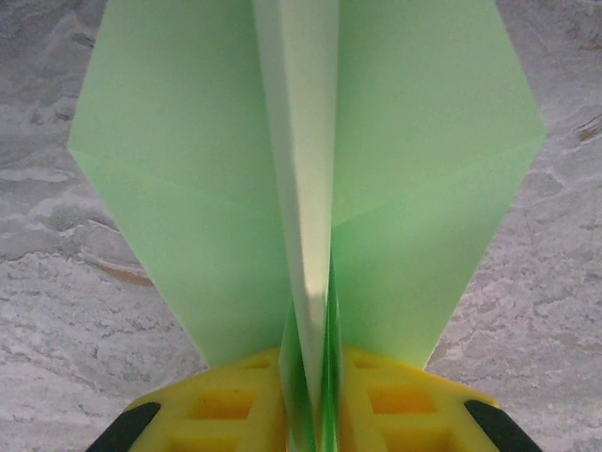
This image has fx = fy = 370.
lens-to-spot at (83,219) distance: 10 cm
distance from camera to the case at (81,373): no case visible
